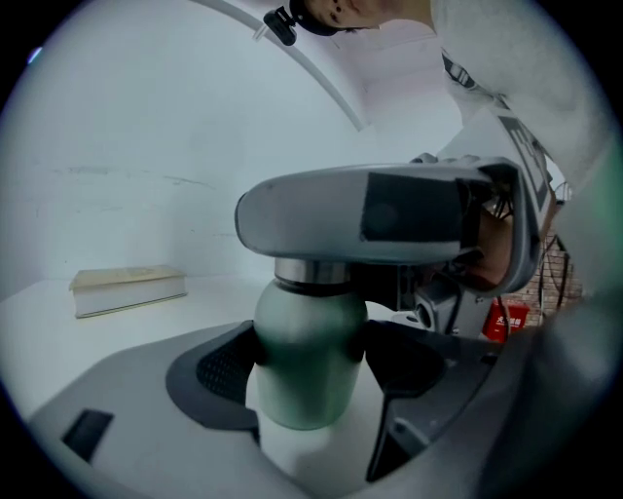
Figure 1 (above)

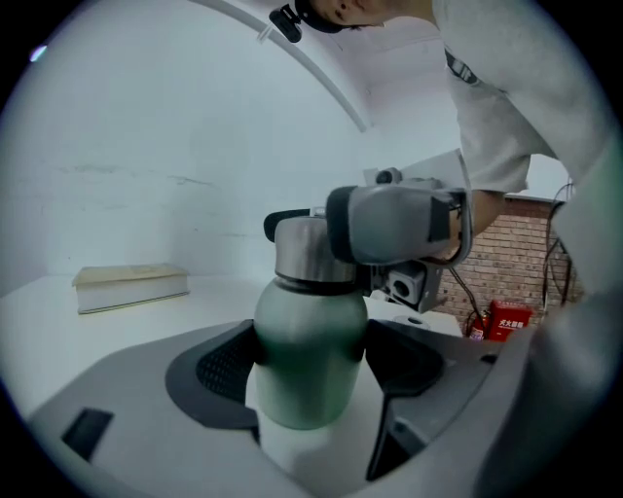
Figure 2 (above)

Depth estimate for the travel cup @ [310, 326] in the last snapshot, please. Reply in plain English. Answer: I'd estimate 7.9 cm.
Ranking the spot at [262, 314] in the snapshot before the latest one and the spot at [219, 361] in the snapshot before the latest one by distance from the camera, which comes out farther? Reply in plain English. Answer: That would be the spot at [262, 314] in the snapshot before the latest one.
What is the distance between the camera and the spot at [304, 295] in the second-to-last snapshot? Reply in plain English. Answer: Maybe 8.4 cm.
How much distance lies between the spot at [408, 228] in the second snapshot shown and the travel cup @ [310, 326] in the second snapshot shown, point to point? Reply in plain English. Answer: Straight line: 7.1 cm.
